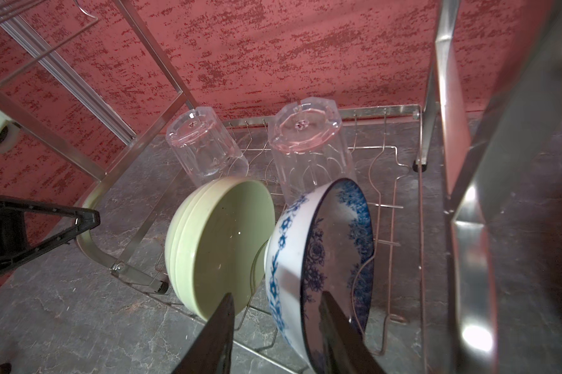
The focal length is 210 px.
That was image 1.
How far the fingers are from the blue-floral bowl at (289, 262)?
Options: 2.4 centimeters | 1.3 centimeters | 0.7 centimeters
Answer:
2.4 centimeters
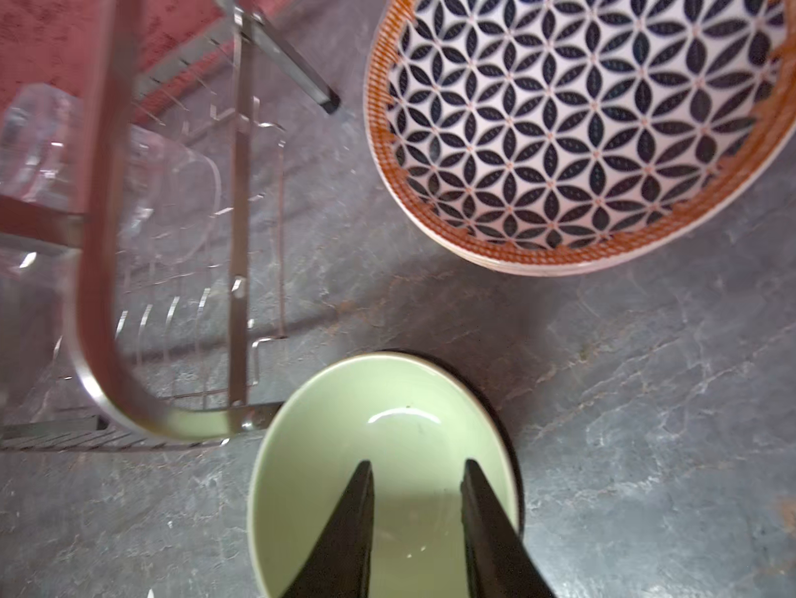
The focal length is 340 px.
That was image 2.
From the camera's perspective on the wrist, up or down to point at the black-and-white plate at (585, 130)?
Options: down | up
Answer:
up
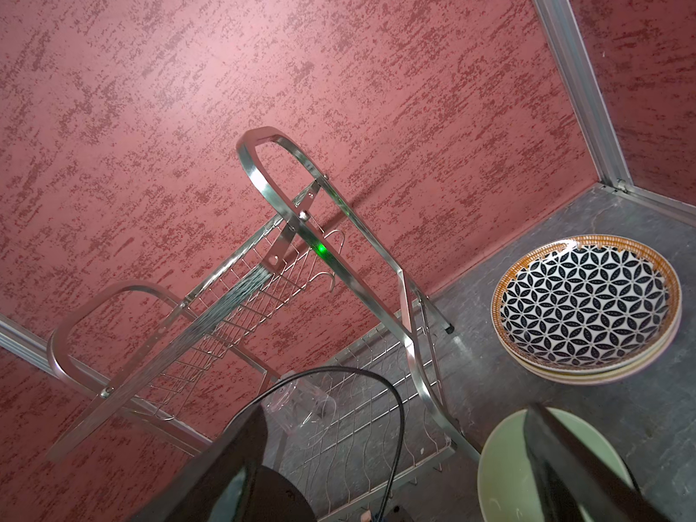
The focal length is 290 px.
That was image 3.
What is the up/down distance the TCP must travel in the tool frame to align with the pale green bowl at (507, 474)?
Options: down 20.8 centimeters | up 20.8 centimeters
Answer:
down 20.8 centimeters
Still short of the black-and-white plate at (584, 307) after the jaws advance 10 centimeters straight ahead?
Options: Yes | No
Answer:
Yes
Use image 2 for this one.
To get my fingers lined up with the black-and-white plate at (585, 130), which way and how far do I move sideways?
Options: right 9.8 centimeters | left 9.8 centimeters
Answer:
right 9.8 centimeters
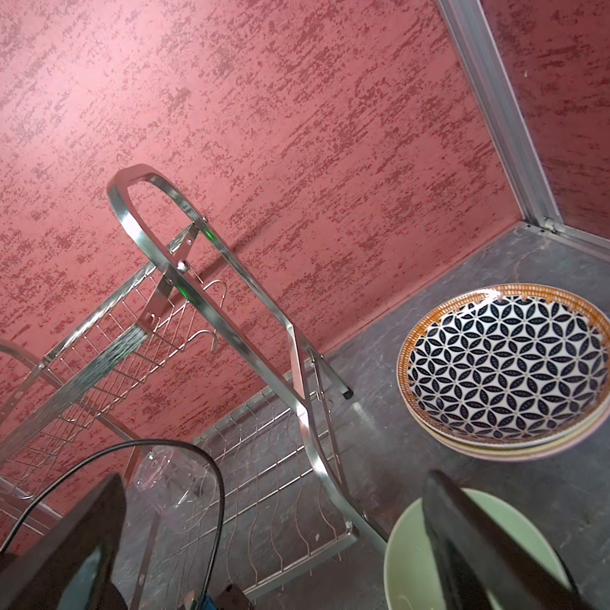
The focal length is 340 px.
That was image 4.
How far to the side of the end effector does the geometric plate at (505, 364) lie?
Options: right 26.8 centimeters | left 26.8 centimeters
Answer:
right 26.8 centimeters
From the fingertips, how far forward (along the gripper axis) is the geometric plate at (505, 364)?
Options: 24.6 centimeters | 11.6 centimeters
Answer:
24.6 centimeters
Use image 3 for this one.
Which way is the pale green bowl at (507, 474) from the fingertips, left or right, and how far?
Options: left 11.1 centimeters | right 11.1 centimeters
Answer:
right 11.1 centimeters
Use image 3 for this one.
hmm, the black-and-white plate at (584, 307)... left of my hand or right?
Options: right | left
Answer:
right
